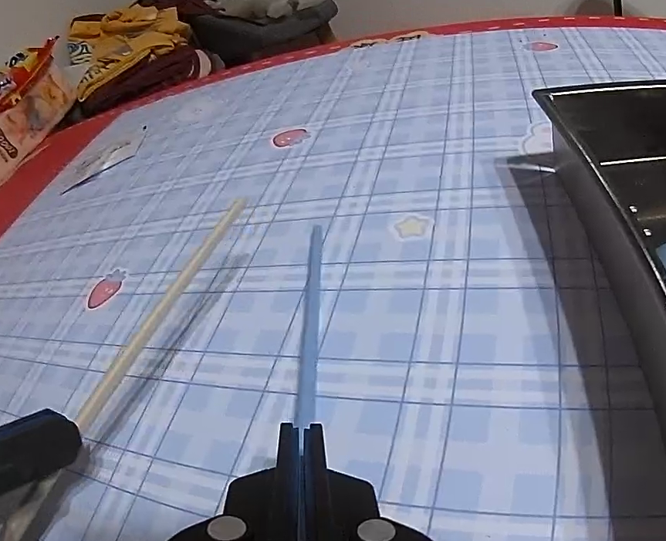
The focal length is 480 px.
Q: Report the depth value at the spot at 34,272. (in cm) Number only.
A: 30.8
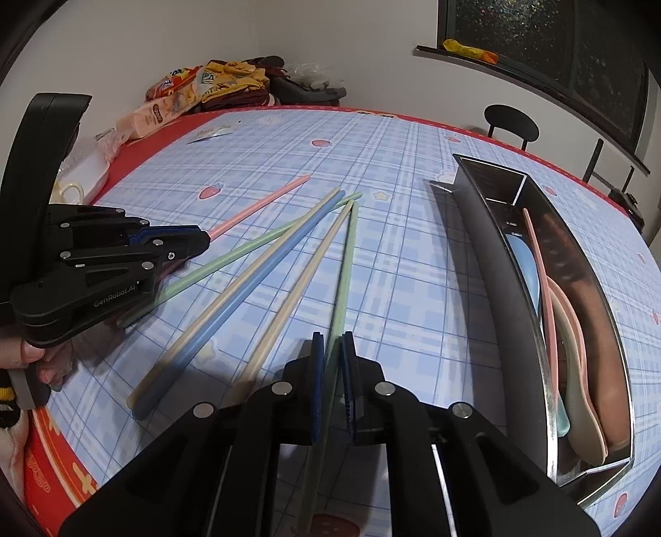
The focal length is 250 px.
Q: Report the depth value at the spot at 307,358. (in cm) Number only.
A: 9.9
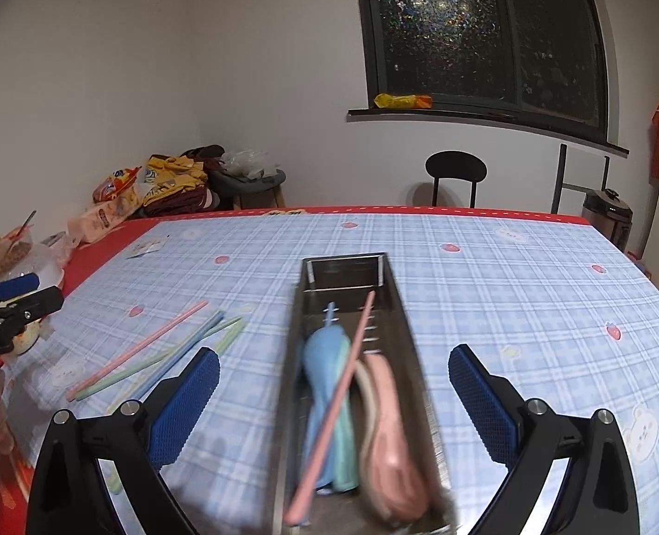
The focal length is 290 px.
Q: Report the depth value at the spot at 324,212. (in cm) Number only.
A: 56.0
